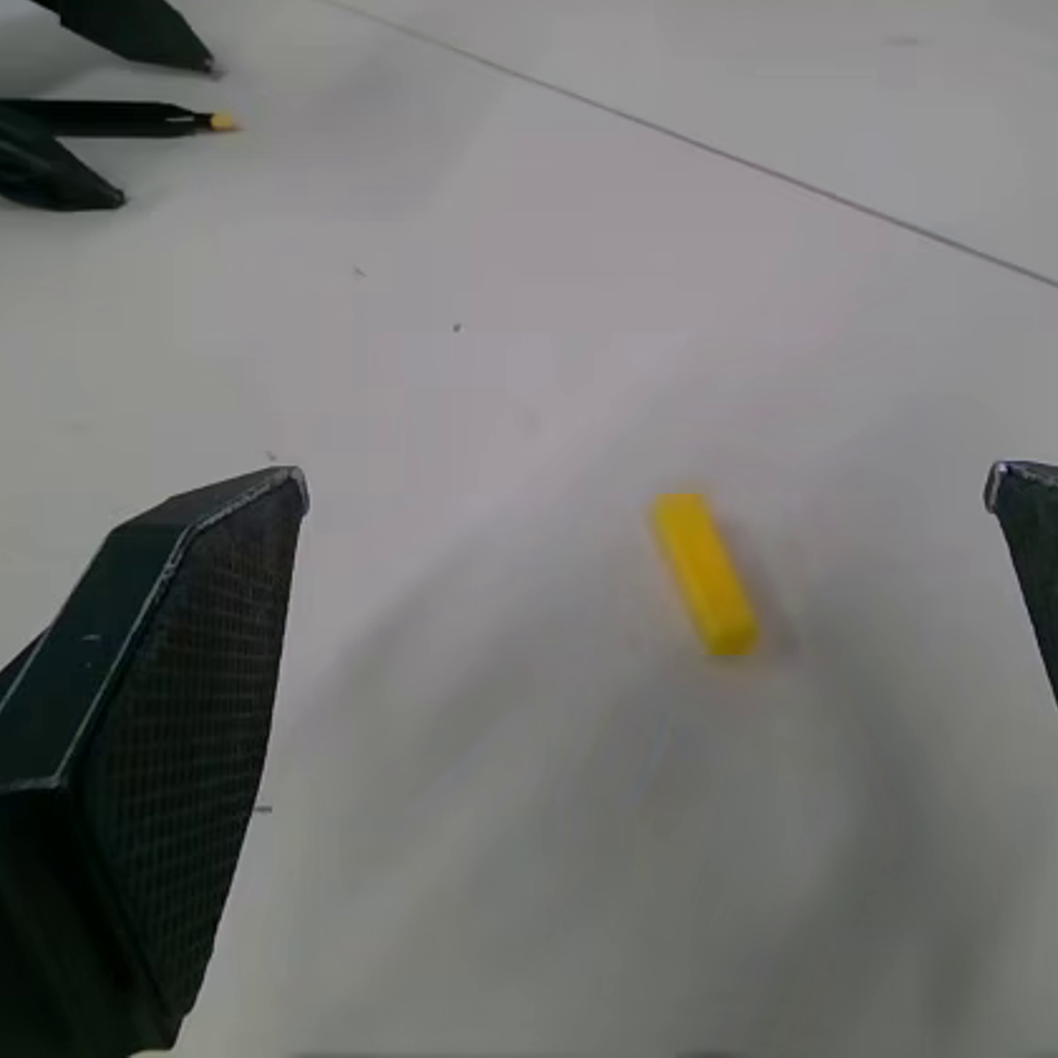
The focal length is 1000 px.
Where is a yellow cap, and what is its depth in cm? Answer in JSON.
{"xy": [683, 522], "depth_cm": 20.0}
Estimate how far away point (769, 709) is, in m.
0.181
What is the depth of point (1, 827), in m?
0.057
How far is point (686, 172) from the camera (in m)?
0.308
